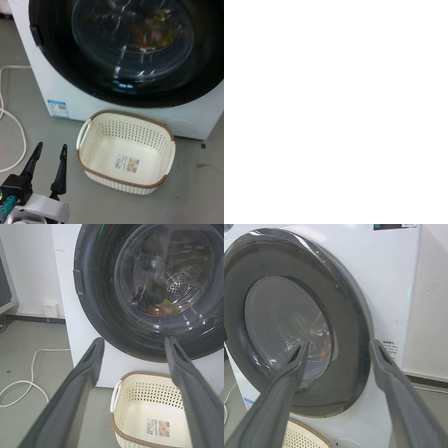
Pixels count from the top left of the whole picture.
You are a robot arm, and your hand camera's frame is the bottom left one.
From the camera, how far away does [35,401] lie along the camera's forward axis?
0.66 metres

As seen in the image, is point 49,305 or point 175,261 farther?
point 49,305

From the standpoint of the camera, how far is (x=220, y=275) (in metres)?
0.36

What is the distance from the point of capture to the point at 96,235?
345mm

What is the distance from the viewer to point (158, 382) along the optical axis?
558 millimetres

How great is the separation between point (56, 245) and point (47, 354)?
64.9cm

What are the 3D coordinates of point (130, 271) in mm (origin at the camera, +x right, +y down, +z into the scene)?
(52, -180, 417)

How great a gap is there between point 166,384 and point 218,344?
0.24 metres

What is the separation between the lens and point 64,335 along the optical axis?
1065 mm

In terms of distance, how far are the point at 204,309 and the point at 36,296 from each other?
3.561 feet

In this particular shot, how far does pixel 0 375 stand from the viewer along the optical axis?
799mm

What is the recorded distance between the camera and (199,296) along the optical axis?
1.372ft

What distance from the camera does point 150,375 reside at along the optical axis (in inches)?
21.77

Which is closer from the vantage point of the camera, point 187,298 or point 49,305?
point 187,298

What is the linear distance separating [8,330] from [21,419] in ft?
2.46

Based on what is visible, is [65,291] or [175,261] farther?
[65,291]

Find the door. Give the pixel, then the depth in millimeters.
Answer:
(174, 280), 414 millimeters

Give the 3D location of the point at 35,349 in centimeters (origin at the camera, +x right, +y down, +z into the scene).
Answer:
(-43.6, 7.7, 96.0)
